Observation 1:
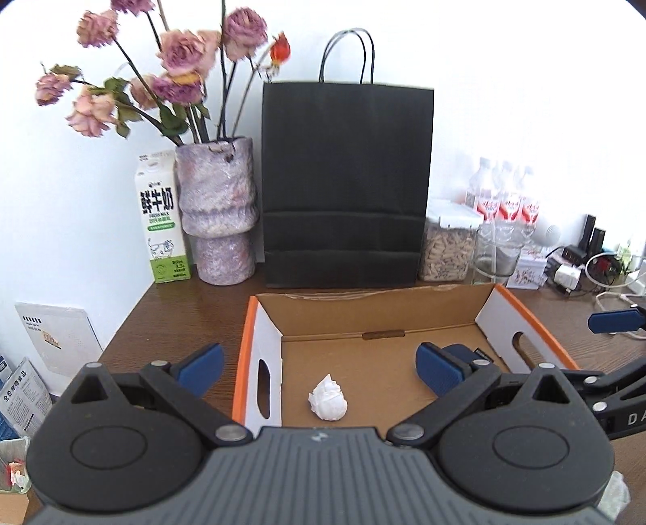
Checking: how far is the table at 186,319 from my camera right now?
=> 418 mm
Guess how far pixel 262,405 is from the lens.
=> 245 mm
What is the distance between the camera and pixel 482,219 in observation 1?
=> 469 mm
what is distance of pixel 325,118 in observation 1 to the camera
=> 397 mm
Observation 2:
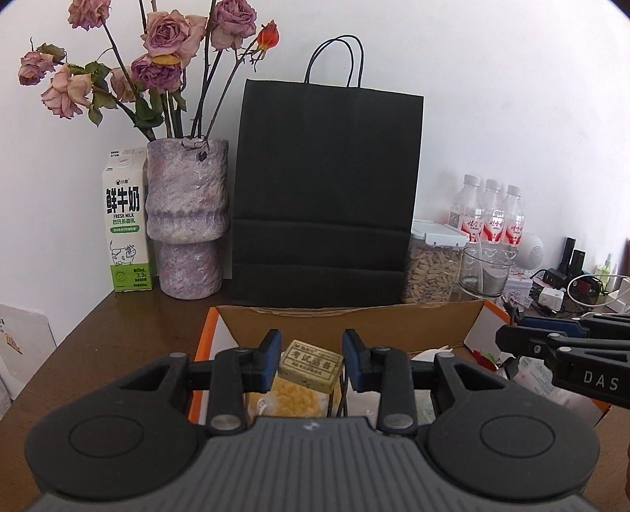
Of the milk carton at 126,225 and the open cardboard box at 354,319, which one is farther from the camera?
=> the milk carton
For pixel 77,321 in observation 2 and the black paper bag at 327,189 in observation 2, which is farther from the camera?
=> pixel 77,321 in observation 2
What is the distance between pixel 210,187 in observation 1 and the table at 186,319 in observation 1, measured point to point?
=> 201 mm
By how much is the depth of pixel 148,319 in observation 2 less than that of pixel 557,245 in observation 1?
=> 244 mm
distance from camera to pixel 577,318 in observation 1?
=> 396 mm
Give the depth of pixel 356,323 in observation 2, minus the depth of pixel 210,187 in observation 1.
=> -109 mm
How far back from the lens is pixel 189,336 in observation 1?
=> 385 mm
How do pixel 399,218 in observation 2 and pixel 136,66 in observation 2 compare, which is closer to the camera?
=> pixel 136,66 in observation 2
